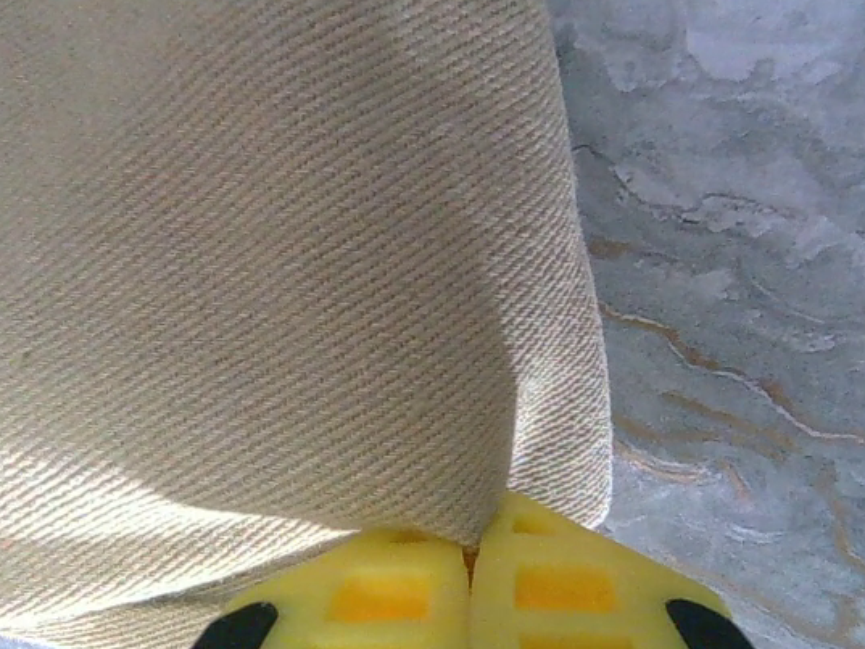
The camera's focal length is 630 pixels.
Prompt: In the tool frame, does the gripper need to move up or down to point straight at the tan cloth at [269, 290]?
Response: up

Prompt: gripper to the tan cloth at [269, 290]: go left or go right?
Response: left

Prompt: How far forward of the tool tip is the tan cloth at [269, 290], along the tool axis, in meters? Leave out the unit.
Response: 0.005

